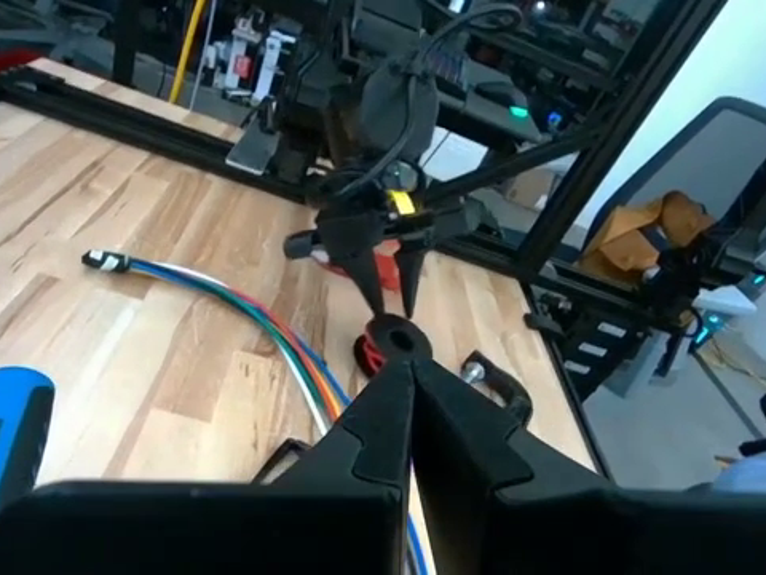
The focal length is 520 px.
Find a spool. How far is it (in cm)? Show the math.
Location: (391, 342)
Opposite edges: (354, 352), (420, 332)
Size in pixels = √((420 − 354)² + (352 − 332)²) = 69 px
Real size ≈ 6.6 cm
Distance = focal length × real size / size in pixels = 520 × 6.6 / 69 = 49.7 cm
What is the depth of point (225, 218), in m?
0.612
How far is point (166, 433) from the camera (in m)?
0.363
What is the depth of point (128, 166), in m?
0.625
